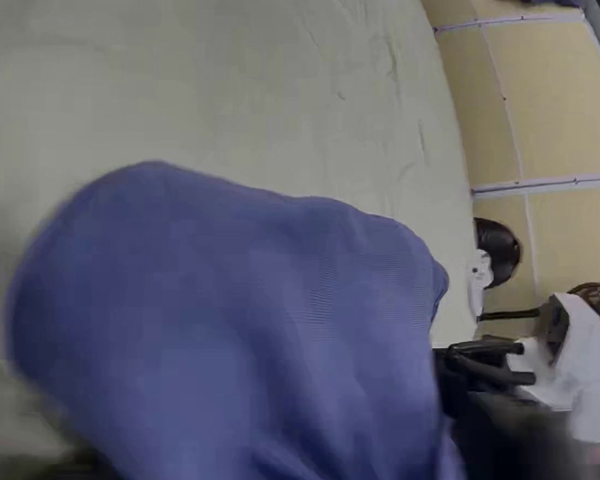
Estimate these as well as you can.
The depth of the spot at pixel x=571, y=220 is 40.5 inches.
The depth of the spot at pixel x=522, y=180 is 45.8 inches.
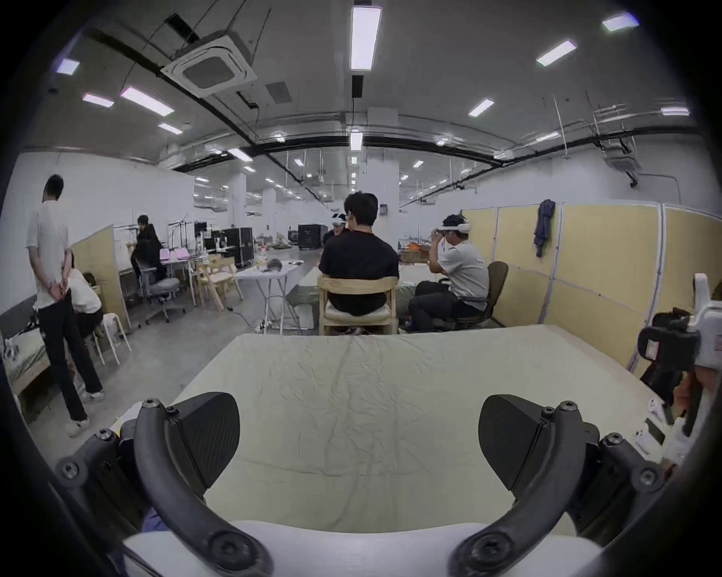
The depth of the spot at pixel x=490, y=272 is 63.6 inches.
The depth of the spot at pixel x=501, y=295 is 83.6 inches.
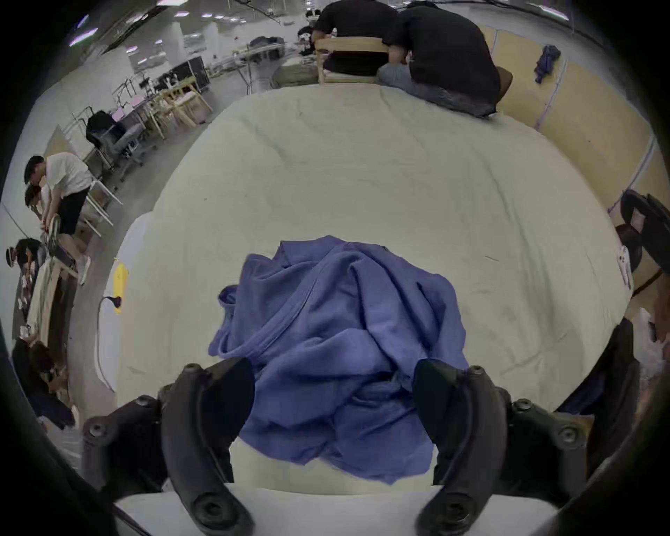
The depth of the spot at pixel x=483, y=277 is 8.4 inches.
The depth of the spot at pixel x=424, y=398 is 3.1 inches.
